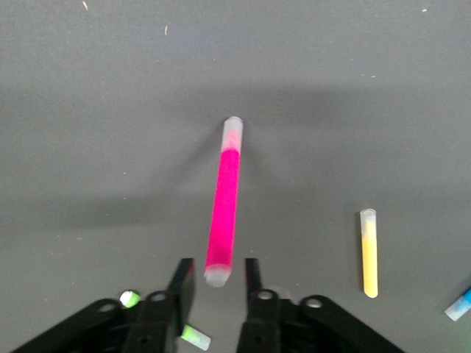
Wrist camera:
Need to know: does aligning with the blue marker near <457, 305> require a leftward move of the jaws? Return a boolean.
False
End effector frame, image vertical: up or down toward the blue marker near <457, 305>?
down
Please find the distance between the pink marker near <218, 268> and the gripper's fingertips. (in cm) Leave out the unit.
2.9
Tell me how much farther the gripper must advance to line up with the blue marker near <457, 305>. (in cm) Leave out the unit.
23.3
